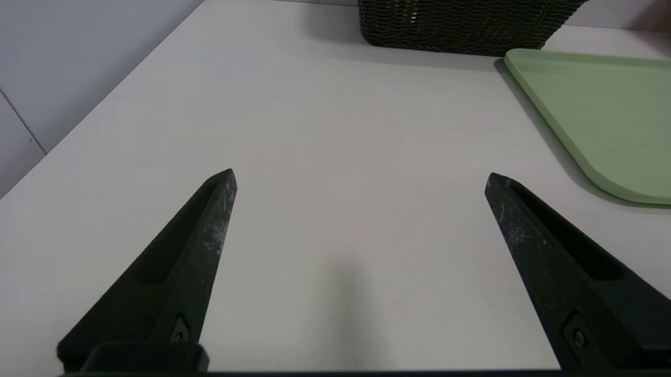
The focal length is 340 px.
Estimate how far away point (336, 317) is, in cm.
18.1
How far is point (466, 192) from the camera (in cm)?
25.6
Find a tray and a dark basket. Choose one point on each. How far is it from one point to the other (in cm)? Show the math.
Tray: pixel (603, 104), depth ≈ 36.3 cm
Dark basket: pixel (461, 26), depth ≈ 40.6 cm
Offset in the image plane ≈ 17.4 cm
Depth offset = 40.6 − 36.3 = 4.3 cm
Straight-line distance = √(offset in the image plane² + depth offset²) = √(17.4² + 4.3²) = 17.9 cm
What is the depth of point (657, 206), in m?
0.26
